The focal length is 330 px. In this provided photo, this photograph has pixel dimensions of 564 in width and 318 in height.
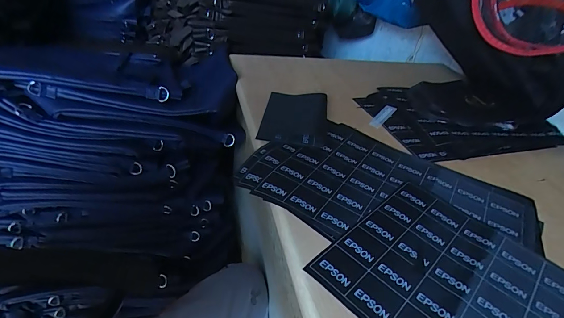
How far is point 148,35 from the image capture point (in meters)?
1.29

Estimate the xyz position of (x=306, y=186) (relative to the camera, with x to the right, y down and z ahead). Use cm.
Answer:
(3.0, 3.4, 40.4)

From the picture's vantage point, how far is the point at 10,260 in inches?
23.47

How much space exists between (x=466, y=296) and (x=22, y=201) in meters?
0.68

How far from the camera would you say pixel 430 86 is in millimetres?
612

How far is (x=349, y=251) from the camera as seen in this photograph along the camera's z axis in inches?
12.95

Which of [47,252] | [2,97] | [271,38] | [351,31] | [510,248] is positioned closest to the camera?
[510,248]

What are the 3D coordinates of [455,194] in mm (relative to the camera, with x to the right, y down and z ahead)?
(225, 46, 426)

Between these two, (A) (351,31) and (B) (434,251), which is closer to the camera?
(B) (434,251)

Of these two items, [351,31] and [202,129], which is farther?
[351,31]

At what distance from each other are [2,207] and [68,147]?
0.15 meters

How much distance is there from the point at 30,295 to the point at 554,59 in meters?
1.04

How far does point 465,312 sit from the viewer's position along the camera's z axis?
11.30 inches

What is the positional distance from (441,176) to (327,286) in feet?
0.85

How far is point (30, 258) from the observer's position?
61.1 centimetres

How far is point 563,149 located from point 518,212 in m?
0.27

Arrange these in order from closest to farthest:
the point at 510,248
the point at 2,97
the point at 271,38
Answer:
the point at 510,248
the point at 2,97
the point at 271,38

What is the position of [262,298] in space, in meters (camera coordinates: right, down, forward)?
(-0.033, 0.239, 0.563)

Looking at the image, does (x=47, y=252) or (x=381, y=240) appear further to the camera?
(x=47, y=252)

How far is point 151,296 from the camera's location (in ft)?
2.27

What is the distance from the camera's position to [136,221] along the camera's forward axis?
690 mm

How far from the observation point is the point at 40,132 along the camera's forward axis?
21.74 inches

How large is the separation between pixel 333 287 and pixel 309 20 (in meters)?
0.87
